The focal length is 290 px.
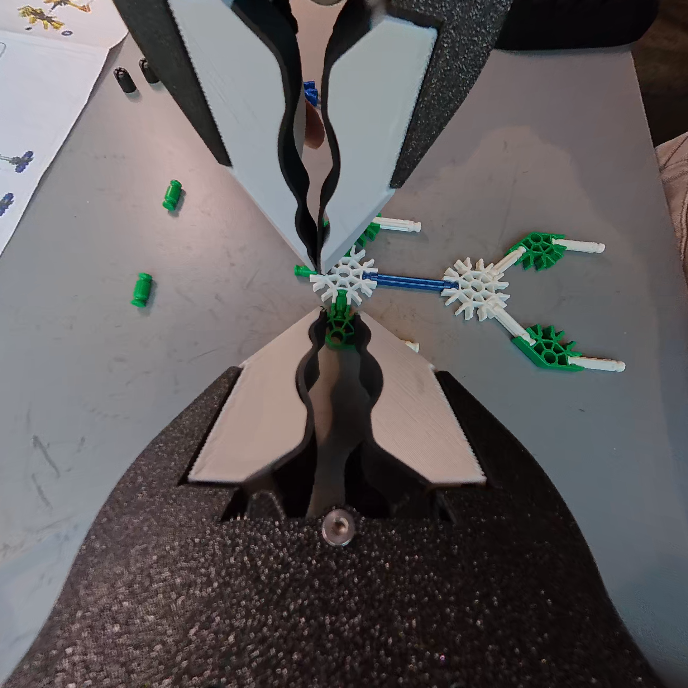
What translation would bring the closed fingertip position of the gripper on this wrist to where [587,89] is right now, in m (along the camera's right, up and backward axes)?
(0.192, 0.186, -0.075)

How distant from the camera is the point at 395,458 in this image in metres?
0.068

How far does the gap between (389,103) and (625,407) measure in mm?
189

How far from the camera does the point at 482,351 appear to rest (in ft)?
0.527

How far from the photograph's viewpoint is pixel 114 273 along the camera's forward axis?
0.513 feet

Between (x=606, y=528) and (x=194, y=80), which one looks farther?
(x=606, y=528)

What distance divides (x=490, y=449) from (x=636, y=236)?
0.721ft

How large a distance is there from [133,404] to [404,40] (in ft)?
0.554

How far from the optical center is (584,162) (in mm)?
205

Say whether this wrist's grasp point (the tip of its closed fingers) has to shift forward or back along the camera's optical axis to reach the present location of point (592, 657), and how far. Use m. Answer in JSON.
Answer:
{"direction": "back", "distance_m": 0.114}

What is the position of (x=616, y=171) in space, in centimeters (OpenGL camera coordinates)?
(19.4, 12.3, -20.5)

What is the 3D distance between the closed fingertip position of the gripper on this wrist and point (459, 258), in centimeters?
8.3

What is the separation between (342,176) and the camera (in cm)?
9.9

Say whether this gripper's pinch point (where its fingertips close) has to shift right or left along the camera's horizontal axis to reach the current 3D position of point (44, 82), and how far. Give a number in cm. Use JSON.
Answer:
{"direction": "left", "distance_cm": 19.4}

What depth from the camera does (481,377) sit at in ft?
0.512

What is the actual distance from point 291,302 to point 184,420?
9.4cm

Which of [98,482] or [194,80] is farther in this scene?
[98,482]

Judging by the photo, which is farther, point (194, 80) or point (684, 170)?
point (684, 170)

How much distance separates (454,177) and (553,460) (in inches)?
7.08

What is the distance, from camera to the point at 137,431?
5.34 inches

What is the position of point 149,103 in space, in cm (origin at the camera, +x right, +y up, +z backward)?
(-12.8, 16.0, -19.1)

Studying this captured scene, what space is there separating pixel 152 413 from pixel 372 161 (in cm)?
14.5

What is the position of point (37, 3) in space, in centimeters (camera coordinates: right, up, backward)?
(-22.1, 24.5, -20.8)

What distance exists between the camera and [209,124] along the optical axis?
89 millimetres

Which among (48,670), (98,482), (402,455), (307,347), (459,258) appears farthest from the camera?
(459,258)

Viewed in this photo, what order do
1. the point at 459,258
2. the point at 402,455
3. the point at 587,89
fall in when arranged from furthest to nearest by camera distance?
1. the point at 587,89
2. the point at 459,258
3. the point at 402,455

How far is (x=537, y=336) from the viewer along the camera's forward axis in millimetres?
158
